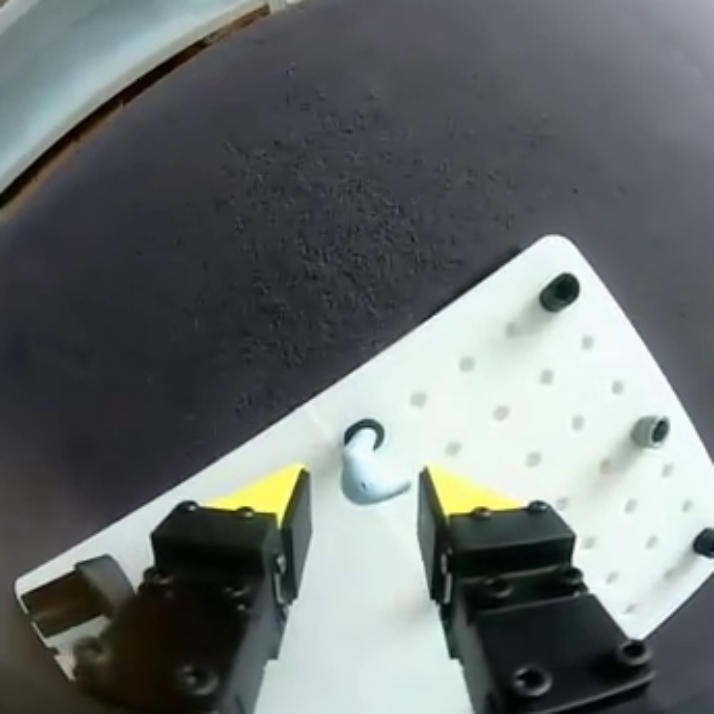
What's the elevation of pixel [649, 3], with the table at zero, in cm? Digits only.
0.0
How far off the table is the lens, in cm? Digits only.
15.1
